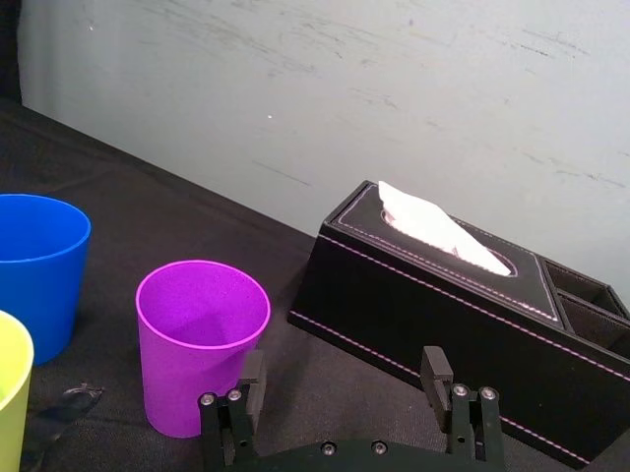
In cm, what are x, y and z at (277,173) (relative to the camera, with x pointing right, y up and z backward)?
(-7.7, 12.7, -71.5)

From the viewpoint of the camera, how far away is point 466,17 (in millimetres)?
530

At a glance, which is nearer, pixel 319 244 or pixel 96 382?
pixel 96 382

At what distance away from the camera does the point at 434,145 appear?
607 millimetres

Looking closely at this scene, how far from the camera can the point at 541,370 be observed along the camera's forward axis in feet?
0.84

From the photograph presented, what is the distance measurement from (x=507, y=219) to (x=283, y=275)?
16.58 inches

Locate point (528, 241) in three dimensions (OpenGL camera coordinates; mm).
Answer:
(336, 1, -619)

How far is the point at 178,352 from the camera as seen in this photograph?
6.46 inches

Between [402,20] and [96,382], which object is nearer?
[96,382]

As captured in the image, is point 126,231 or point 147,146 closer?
point 126,231

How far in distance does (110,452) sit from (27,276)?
9.6cm

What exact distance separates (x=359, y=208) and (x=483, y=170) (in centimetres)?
37.6

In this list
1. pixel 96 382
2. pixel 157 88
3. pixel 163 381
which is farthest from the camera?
pixel 157 88

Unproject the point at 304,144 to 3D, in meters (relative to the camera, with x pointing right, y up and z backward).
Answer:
(-0.025, 0.171, -0.676)

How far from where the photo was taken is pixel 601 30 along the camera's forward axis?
1.600 ft

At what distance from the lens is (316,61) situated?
0.62 m

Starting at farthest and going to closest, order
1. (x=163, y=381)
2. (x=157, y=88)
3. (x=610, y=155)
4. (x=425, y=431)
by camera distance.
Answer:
(x=157, y=88) → (x=610, y=155) → (x=425, y=431) → (x=163, y=381)

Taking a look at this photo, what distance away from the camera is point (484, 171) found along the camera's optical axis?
0.60 m

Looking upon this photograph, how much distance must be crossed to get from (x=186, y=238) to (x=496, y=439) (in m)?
0.31

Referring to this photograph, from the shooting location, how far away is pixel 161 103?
0.74 meters

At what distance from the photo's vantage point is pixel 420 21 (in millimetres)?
550

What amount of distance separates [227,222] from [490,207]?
423 millimetres

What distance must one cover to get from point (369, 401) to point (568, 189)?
0.49 metres
